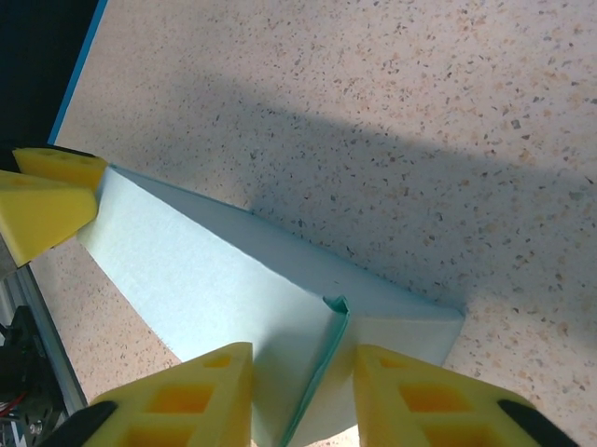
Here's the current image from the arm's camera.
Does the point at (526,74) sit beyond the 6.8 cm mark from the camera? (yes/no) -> Yes
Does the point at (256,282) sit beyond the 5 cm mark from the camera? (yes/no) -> Yes
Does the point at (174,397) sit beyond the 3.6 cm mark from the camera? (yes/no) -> Yes
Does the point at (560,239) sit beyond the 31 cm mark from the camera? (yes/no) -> No
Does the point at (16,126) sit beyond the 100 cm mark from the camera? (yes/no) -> No
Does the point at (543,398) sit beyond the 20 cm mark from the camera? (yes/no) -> No
